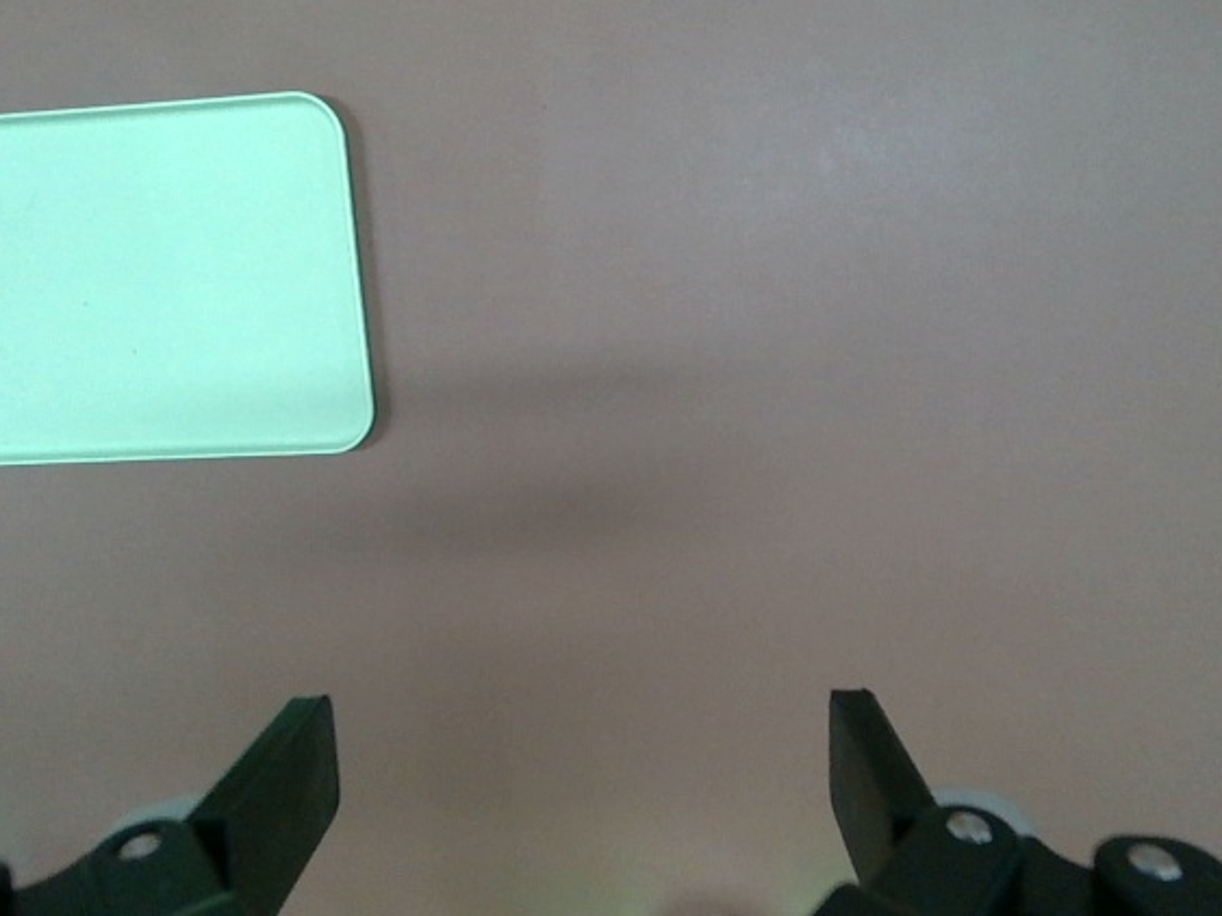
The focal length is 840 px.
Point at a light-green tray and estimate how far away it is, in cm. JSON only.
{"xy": [153, 302], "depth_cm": 63.9}
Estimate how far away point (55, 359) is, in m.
0.653
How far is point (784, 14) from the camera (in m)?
0.569
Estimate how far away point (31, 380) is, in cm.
65.7
